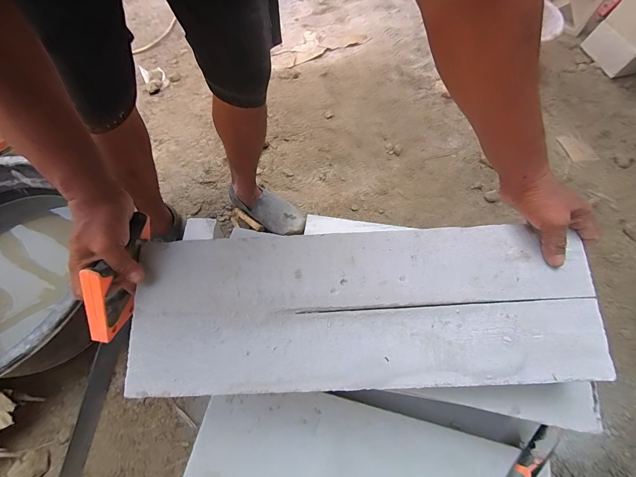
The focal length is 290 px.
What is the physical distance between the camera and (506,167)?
0.363 m

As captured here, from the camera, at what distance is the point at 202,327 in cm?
37.2

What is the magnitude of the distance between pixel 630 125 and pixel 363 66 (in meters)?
0.980

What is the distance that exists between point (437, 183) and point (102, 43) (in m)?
0.901

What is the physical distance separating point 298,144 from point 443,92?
0.602 meters

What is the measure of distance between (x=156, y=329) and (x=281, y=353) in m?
0.165

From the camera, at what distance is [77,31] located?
1.476 feet

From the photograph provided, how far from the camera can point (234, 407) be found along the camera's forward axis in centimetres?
52.8

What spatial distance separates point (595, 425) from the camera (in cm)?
39.2

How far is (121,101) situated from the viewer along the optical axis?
0.524 meters

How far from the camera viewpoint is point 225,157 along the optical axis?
1.016 m

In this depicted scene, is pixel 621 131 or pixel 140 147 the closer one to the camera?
pixel 140 147

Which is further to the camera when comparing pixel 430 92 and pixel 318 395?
pixel 430 92

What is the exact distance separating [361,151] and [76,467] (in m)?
1.003

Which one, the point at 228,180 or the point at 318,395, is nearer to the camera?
the point at 318,395

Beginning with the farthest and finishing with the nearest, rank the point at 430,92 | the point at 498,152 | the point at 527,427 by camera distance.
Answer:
the point at 430,92, the point at 527,427, the point at 498,152

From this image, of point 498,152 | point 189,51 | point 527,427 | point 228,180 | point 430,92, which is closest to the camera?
point 498,152

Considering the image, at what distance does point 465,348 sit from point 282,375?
0.227 m

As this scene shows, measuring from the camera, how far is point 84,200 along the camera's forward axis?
0.329 meters

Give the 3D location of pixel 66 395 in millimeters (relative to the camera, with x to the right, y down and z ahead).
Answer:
(-580, 362, 670)

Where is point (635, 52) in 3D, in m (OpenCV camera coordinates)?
(1.138, -0.666, 1.040)

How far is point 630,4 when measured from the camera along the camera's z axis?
1.040m

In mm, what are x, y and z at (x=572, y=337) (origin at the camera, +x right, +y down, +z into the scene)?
(311, 121, 356)
